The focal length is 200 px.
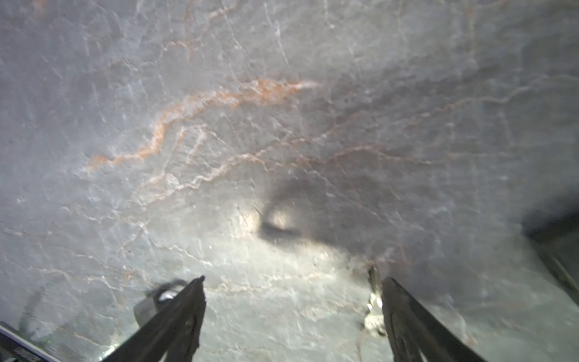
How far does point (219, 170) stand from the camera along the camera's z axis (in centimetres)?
11.7

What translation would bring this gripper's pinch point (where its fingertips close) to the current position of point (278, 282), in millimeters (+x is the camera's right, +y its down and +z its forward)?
(-8, 10, 27)

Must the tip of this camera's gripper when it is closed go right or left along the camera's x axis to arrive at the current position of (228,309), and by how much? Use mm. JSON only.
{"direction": "left", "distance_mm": 43}

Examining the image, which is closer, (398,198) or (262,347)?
(398,198)

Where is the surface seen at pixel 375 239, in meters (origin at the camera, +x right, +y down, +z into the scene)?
(0.040, 0.030, 0.099)

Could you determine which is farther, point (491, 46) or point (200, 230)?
point (200, 230)

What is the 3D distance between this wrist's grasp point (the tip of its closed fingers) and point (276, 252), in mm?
26

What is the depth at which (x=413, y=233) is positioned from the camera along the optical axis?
3.67 inches

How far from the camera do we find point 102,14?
0.118m

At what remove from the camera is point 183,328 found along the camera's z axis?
83mm

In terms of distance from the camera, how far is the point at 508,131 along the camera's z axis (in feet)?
0.248

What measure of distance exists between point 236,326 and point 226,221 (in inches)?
2.89

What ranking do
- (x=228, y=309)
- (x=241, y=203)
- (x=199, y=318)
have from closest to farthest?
(x=199, y=318)
(x=241, y=203)
(x=228, y=309)

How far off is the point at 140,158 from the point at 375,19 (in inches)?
5.91

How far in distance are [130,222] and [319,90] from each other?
0.160 m

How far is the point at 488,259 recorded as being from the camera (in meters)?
0.087

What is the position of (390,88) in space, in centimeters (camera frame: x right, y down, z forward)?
(4.0, -3.3, 8.4)

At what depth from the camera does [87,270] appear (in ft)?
0.593

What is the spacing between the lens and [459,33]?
2.90 inches

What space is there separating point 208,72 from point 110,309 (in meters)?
0.218

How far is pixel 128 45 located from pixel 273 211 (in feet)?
0.402

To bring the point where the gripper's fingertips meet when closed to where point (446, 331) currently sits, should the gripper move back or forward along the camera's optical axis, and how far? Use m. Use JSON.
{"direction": "back", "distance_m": 0.031}

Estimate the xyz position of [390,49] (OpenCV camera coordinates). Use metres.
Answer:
(0.039, -0.047, 0.081)

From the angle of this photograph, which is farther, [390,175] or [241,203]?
[241,203]

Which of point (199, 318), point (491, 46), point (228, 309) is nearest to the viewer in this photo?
point (491, 46)

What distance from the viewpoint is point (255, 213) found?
116 mm

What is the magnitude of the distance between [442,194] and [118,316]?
264mm
